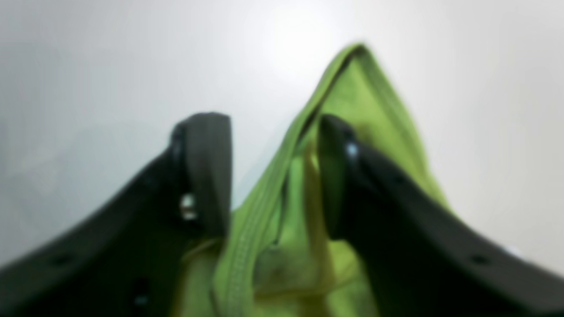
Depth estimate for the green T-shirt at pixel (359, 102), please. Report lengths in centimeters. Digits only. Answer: 16.9
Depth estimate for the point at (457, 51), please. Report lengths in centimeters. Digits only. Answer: 18.3
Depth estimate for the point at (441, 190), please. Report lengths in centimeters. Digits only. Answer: 17.6
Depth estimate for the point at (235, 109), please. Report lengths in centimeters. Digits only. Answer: 16.9
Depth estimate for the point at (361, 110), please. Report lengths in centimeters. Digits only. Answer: 16.7
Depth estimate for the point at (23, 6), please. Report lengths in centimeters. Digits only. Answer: 16.2
